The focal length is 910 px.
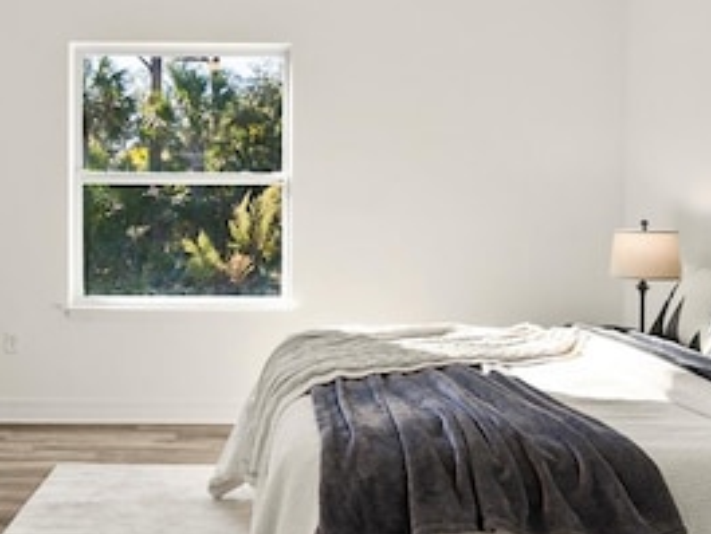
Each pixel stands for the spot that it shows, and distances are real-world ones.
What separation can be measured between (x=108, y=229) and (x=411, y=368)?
2.90 m

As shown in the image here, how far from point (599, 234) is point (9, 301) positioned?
11.0 feet

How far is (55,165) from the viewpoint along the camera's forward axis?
4940 millimetres

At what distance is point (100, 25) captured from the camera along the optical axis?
4.93m

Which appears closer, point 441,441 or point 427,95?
point 441,441

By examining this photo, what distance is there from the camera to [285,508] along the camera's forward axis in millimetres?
1894

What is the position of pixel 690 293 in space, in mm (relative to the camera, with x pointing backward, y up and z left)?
(-3691, -95, -1274)

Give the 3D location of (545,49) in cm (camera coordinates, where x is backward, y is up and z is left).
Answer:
(-524, 124, -106)

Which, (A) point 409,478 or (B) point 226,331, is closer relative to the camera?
(A) point 409,478

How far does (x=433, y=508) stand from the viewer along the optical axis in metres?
1.79

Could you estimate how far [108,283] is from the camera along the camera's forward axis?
5.13 m

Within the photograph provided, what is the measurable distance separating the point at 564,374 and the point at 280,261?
2589mm

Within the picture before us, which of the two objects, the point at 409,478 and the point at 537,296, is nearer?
the point at 409,478

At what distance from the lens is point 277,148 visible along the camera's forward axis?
5.19 meters

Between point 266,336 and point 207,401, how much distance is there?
0.49 meters

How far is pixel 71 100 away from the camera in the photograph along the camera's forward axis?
4930 millimetres

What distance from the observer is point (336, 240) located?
513 centimetres

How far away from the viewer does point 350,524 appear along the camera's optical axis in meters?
1.76

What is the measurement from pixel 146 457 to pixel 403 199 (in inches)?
78.9

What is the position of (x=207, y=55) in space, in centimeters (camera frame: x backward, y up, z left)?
(-510, 122, 85)

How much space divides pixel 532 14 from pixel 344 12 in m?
1.06
